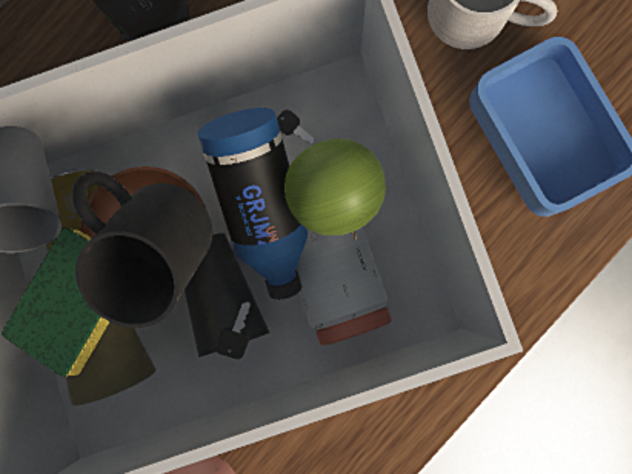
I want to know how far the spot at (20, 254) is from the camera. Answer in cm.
81.2
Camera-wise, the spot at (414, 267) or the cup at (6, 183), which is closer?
cup at (6, 183)
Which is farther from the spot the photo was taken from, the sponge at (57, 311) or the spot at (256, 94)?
spot at (256, 94)
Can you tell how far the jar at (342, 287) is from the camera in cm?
72.7
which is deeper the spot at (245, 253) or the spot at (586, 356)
spot at (586, 356)
